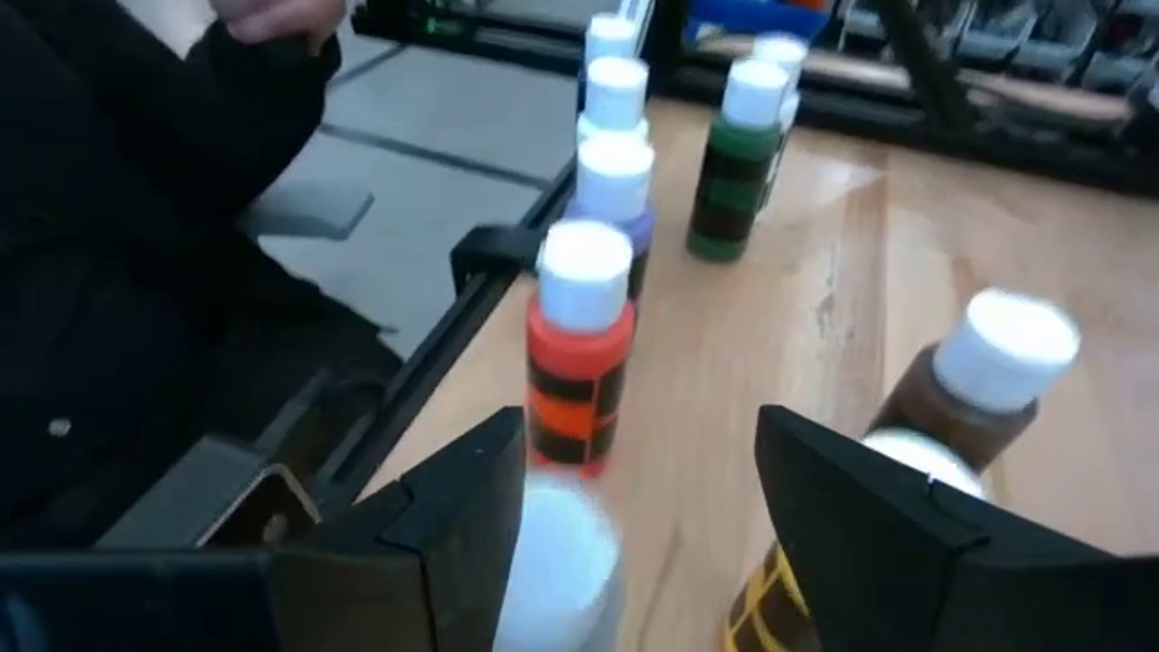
Q1. I'm curious, is the white cap seen at <1007, 350> narrower than 11 millimeters? Return a boolean.
A1. false

Q2. Relative to the orange bottle seen at <582, 314>, is the brown bottle seen at <975, 381> on the left or the right in the image?
A2. right

Q3. Compared with the white cap seen at <1007, 350>, is the orange bottle seen at <582, 314> on the right or the left in the picture?
A3. left

Q4. width of the orange bottle seen at <582, 314> more than 12 millimeters? Return a boolean.
A4. true

